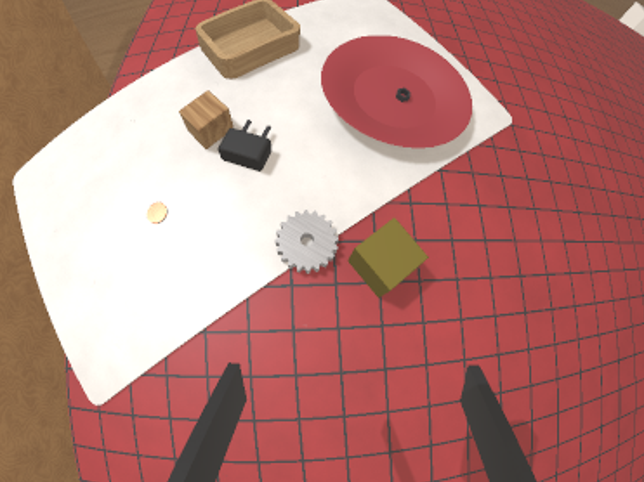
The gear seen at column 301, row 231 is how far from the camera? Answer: ~258 millimetres
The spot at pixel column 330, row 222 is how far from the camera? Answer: ~261 millimetres
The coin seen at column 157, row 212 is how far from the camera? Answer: ~264 millimetres
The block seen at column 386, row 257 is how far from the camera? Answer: ~230 millimetres
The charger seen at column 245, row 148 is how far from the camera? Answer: ~265 millimetres
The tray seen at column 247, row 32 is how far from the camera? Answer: ~331 millimetres
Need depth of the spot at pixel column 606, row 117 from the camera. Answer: ~358 millimetres
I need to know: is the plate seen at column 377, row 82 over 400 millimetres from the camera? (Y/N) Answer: N
